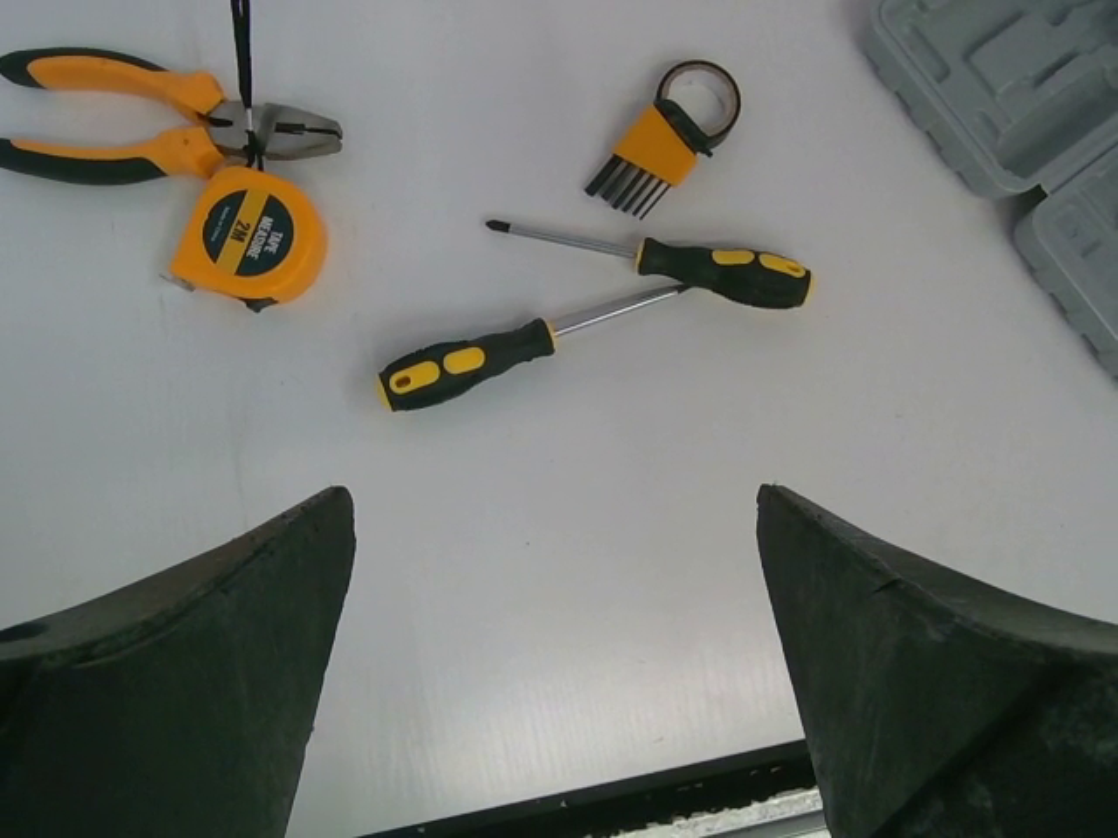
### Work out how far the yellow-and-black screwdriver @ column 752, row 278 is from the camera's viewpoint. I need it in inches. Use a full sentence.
The depth of the yellow-and-black screwdriver @ column 752, row 278 is 12.3 inches.

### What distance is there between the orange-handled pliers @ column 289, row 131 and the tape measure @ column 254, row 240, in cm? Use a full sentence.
The segment joining the orange-handled pliers @ column 289, row 131 and the tape measure @ column 254, row 240 has a length of 5.5 centimeters.

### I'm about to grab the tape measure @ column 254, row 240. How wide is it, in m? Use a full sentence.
To grasp the tape measure @ column 254, row 240, the gripper must open about 0.060 meters.

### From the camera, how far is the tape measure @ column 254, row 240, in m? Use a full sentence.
The camera sees the tape measure @ column 254, row 240 at a depth of 0.305 meters.

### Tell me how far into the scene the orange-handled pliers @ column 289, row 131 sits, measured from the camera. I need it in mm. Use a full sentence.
The orange-handled pliers @ column 289, row 131 is at a depth of 314 millimeters.

